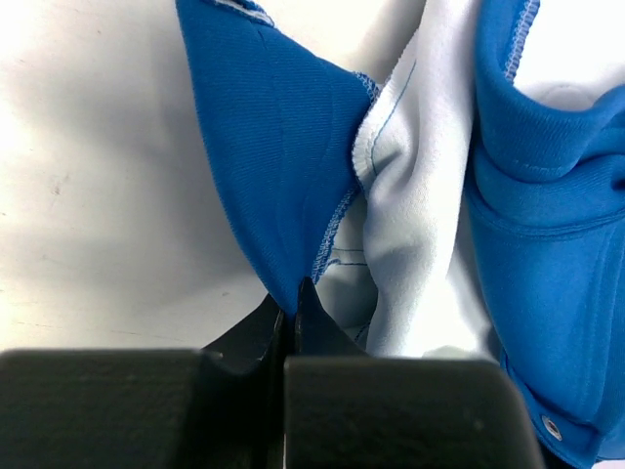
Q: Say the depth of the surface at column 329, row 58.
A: 13.4 centimeters
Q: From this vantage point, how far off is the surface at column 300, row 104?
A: 10.9 centimeters
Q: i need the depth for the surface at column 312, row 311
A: 10.5 centimeters
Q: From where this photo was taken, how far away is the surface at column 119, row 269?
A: 13.3 centimeters
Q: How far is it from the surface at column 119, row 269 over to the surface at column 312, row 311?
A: 7.4 centimeters
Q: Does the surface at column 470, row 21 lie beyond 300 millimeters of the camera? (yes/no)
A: no
